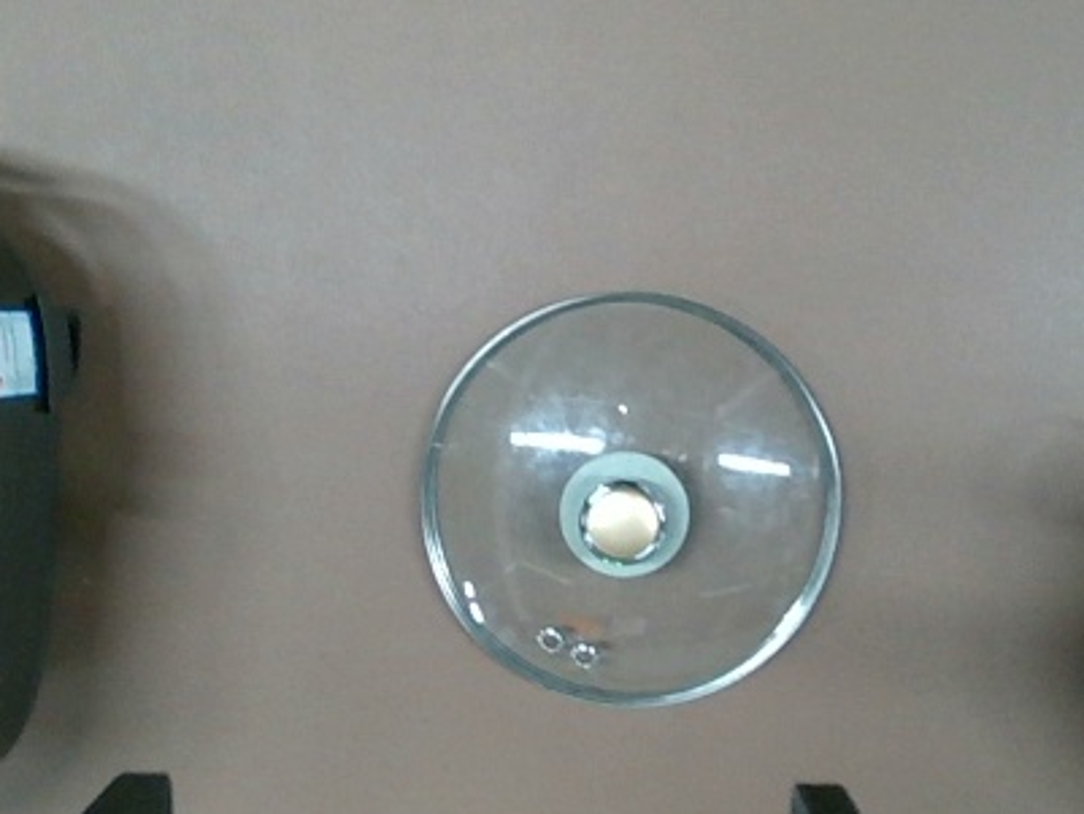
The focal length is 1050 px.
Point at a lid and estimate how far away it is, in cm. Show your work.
Position in the image: (633, 471)
Endpoints: (423, 498), (839, 498)
Size in the image = 839 - 423 = 416 px
Real size: about 24.0 cm
Distance = focal length * real size / size in the image = 1050 * 24.0 / 416 = 60.6 cm
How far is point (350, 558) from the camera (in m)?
0.630
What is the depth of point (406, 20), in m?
0.591
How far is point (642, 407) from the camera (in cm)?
60.1
